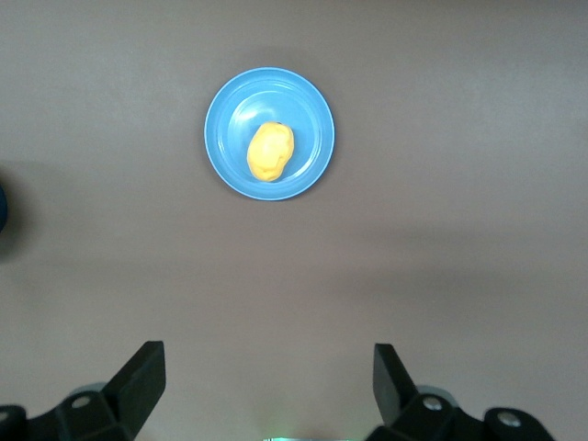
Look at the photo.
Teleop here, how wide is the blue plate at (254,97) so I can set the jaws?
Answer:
0.198m
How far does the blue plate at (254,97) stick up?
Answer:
0.016m
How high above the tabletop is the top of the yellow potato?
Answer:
0.047m
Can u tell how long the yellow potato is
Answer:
0.089m
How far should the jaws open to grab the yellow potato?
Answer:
0.063m
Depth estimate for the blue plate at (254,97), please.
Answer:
0.549m
